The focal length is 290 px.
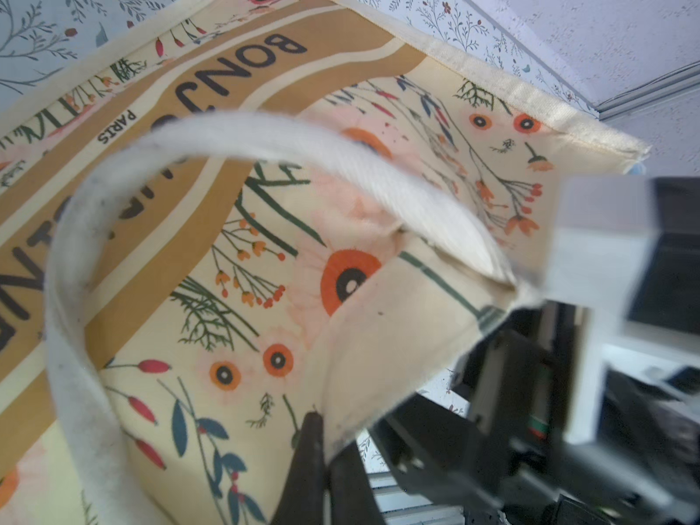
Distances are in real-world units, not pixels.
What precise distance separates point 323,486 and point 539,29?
792 mm

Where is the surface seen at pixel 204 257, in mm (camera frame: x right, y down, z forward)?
(-74, -2, 144)

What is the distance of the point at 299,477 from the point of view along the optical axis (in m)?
0.067

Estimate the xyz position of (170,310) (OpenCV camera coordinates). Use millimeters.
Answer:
(-85, 21, 133)

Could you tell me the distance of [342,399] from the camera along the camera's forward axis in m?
0.089

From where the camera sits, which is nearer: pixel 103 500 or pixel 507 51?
pixel 103 500

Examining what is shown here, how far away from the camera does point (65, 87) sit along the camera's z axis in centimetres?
22.4

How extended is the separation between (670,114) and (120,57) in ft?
3.304

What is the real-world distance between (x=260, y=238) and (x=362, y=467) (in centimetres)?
10.9

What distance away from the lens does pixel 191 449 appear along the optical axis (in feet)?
0.384

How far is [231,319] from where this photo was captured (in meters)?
0.136

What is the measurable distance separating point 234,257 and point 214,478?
0.089 metres

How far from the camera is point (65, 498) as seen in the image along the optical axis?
0.379ft

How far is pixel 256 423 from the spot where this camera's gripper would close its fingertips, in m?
0.046

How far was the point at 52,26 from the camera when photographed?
0.767ft

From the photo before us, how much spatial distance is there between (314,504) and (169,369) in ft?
0.317

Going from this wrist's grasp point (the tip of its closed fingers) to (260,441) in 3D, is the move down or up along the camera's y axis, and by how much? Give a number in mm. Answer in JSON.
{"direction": "down", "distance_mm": 20}

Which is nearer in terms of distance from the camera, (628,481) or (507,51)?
(628,481)

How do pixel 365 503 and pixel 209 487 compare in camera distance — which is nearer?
pixel 365 503

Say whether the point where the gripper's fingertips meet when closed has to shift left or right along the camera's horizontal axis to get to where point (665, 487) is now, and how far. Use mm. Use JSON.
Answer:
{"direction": "right", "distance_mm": 115}

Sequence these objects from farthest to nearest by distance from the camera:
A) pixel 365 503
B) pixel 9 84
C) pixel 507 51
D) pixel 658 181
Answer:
pixel 507 51 > pixel 9 84 > pixel 658 181 > pixel 365 503

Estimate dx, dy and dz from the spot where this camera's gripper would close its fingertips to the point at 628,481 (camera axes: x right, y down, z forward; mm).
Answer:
(105, 23, 17)

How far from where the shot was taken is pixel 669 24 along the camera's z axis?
1.863 feet

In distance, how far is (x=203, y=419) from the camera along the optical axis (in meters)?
0.120

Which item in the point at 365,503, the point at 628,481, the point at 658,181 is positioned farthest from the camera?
the point at 628,481

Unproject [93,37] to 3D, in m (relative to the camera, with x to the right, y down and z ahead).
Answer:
(-0.233, -0.192, 0.248)

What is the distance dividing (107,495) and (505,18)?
0.749m
